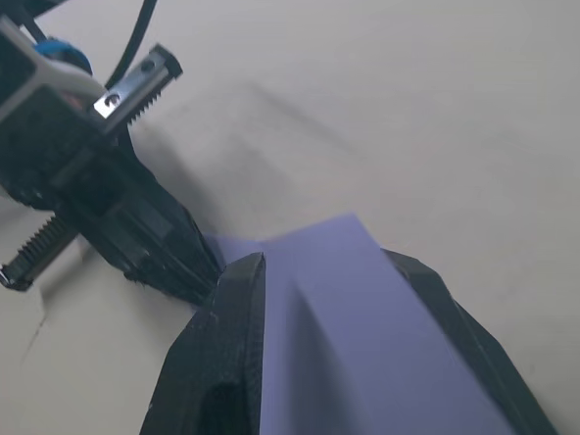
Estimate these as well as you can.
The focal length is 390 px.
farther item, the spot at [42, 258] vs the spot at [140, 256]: the spot at [42, 258]
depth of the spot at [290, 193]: 18.0 cm
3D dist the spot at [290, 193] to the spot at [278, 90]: 8.7 cm
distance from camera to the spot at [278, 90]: 23.6 cm
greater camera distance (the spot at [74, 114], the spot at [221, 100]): the spot at [221, 100]
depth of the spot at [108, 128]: 13.8 cm
